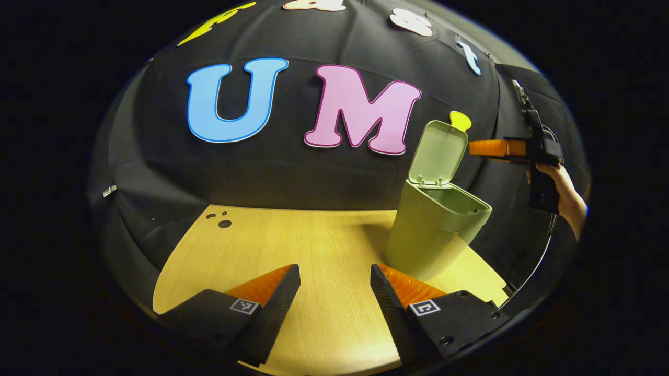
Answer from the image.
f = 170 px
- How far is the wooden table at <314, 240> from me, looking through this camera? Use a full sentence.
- Looking through the camera, the wooden table at <314, 240> is about 50.3 centimeters away.
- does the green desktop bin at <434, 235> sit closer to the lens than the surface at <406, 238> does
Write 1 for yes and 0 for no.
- 1
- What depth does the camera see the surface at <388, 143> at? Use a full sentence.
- The depth at the surface at <388, 143> is 50.1 centimeters.
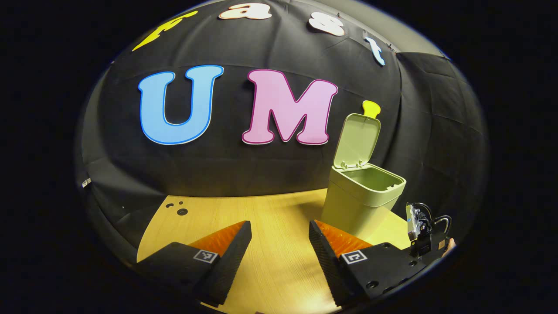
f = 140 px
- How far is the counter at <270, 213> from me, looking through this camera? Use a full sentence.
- Looking through the camera, the counter at <270, 213> is about 52.0 centimeters away.
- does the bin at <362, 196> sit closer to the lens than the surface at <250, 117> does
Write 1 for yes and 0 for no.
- 1
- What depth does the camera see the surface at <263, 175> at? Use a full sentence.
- The depth at the surface at <263, 175> is 56.6 centimeters.
